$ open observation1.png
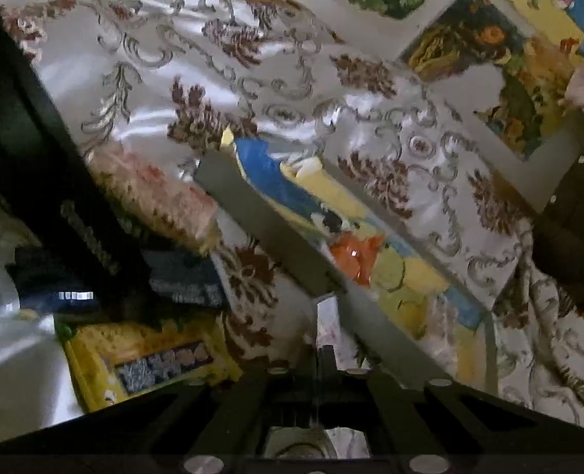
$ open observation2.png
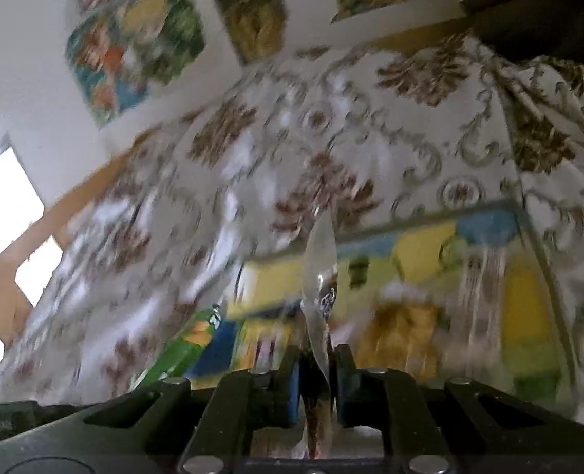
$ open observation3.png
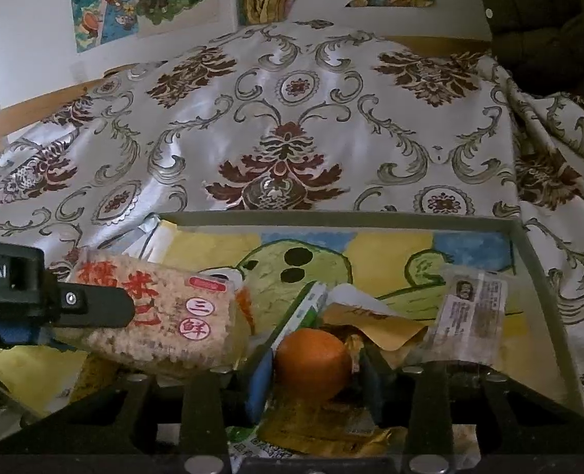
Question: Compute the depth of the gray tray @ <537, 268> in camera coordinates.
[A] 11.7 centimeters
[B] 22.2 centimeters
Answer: B

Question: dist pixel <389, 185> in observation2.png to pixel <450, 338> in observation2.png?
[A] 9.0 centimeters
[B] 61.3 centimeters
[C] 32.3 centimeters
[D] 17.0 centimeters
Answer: C

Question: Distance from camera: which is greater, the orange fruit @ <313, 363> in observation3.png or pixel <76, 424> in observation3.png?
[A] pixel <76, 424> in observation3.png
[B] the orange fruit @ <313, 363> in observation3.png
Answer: B

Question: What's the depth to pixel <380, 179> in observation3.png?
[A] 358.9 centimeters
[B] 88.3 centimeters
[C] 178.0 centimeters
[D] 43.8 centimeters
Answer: D

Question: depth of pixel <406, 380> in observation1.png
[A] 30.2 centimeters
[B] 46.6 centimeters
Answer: A

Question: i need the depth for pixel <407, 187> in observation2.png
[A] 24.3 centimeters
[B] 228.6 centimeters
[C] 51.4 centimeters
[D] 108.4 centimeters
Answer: C

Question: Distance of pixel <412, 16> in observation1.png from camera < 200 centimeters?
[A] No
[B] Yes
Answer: B

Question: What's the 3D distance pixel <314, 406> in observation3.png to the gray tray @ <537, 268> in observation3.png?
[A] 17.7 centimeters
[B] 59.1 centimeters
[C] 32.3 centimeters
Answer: A

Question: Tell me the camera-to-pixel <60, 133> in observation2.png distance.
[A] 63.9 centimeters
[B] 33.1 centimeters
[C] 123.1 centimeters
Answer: C

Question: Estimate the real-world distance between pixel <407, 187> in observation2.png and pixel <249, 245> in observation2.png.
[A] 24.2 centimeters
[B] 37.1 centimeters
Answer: A

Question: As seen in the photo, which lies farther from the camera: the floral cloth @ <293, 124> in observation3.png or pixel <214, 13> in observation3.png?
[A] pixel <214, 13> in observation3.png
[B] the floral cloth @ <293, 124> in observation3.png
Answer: A

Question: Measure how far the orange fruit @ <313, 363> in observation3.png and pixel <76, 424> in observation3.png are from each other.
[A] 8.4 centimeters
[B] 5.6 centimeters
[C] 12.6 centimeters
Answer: A

